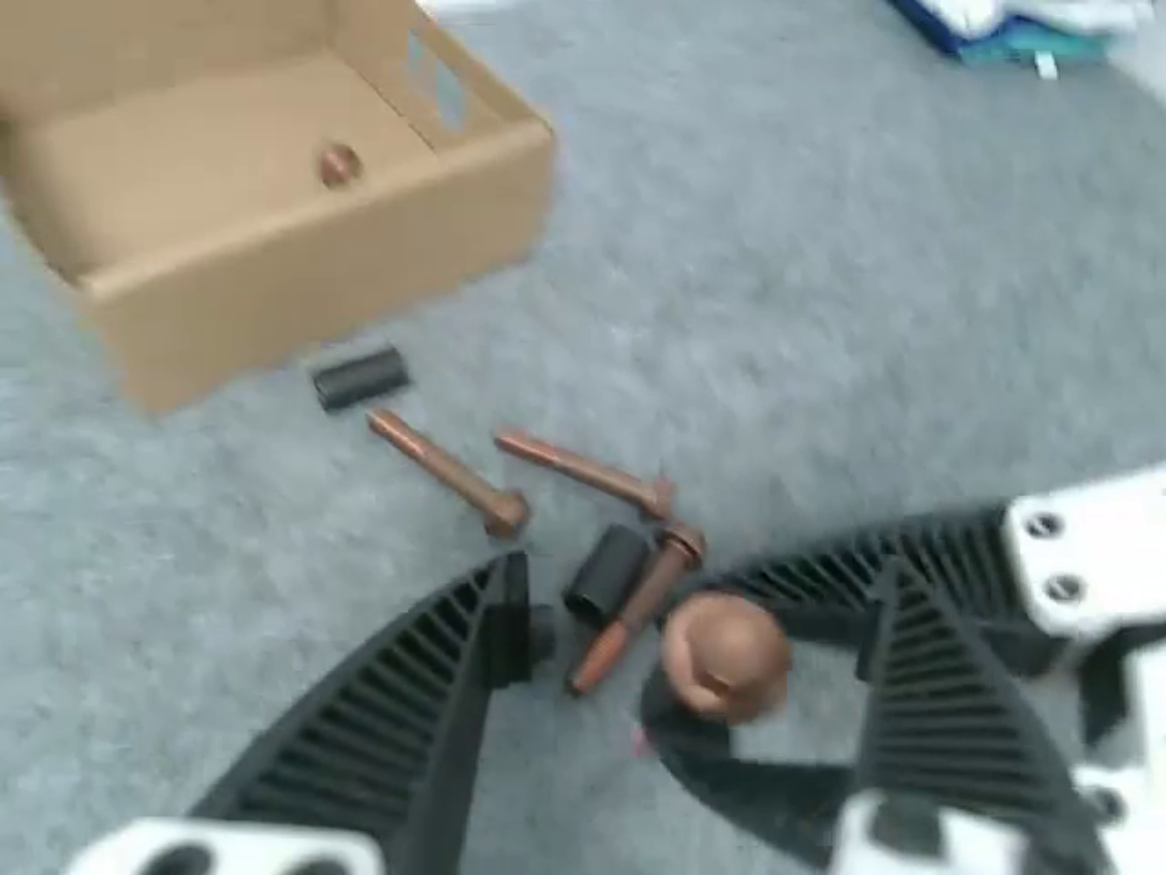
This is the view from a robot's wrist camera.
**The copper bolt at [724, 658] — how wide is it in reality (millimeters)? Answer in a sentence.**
Edge to edge, the copper bolt at [724, 658] spans 21 mm.

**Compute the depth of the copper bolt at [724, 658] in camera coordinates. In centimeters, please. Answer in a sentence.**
The copper bolt at [724, 658] sits 12.5 cm from the camera.

